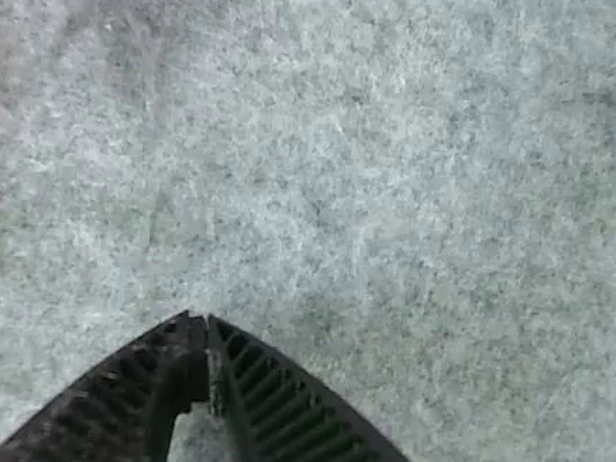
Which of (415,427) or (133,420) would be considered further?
(415,427)

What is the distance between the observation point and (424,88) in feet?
0.50

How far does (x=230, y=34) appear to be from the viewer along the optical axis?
146 mm

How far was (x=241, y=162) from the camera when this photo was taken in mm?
145

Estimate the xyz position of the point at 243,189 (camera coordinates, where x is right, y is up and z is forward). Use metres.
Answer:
(-0.015, 0.009, 0.144)

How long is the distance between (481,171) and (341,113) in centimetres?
3.5

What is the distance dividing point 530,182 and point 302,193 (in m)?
0.05

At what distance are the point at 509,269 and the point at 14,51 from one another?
12.2 cm

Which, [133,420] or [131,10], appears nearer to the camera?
[133,420]

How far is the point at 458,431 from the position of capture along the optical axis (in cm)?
14.9

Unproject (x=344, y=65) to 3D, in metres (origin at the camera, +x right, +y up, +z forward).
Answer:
(0.008, 0.038, 0.150)

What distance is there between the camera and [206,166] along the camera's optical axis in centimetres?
14.3

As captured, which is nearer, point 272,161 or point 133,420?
point 133,420

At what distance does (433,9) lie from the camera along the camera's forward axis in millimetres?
155

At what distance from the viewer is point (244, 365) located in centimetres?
11.5

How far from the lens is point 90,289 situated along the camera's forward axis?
5.36 inches

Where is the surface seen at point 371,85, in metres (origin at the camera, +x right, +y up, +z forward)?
(0.014, 0.034, 0.151)

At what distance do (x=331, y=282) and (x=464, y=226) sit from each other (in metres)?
0.03

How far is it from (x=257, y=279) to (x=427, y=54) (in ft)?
0.22

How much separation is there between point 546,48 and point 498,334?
0.224 ft

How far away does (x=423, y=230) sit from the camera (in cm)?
15.1
